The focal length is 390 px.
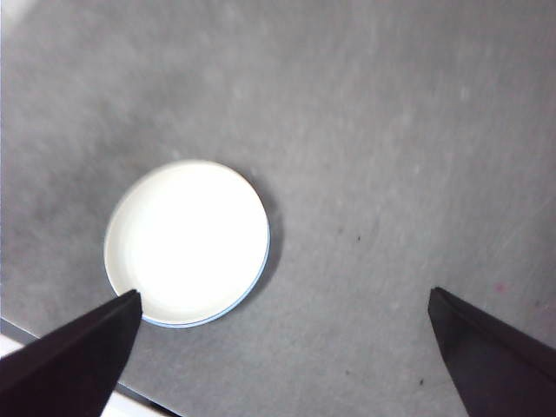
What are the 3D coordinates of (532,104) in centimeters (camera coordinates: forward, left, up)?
(51.9, -32.7, 13.6)

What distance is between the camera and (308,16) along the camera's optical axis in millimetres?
650

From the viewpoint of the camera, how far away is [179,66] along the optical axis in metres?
0.65

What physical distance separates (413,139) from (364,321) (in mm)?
250

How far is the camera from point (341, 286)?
0.45 meters

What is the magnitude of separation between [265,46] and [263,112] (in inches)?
5.20

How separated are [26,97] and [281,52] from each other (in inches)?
17.31

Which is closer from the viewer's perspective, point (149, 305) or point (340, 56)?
point (149, 305)

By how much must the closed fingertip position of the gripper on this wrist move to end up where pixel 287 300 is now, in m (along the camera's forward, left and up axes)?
(0.333, -0.002, -0.079)

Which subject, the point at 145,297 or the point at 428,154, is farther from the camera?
the point at 428,154

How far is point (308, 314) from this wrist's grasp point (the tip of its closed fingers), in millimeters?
337

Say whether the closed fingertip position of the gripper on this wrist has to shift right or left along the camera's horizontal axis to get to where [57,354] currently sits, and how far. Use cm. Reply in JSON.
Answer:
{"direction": "left", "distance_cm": 5.0}

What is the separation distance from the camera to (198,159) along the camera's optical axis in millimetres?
563

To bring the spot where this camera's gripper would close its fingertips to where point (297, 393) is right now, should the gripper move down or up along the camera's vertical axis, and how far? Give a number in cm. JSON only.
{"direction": "down", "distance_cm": 16.7}

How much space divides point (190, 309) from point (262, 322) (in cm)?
8.7

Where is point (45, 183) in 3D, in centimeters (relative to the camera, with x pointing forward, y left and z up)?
(58.3, 35.4, 3.5)

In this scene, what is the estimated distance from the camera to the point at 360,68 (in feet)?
1.93

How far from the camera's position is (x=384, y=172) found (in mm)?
509

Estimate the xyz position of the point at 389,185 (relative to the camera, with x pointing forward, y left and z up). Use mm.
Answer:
(500, -133, 28)

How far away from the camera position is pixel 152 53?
66.7 centimetres

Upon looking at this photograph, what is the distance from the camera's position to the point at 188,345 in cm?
45.4

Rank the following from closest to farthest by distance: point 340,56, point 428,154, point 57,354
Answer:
point 57,354 → point 428,154 → point 340,56

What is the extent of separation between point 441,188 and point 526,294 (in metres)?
0.15

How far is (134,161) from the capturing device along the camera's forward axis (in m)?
0.58

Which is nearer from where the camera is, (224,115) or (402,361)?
(402,361)

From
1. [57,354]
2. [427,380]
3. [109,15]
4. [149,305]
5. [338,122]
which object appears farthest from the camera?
[109,15]

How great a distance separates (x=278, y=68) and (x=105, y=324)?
570mm
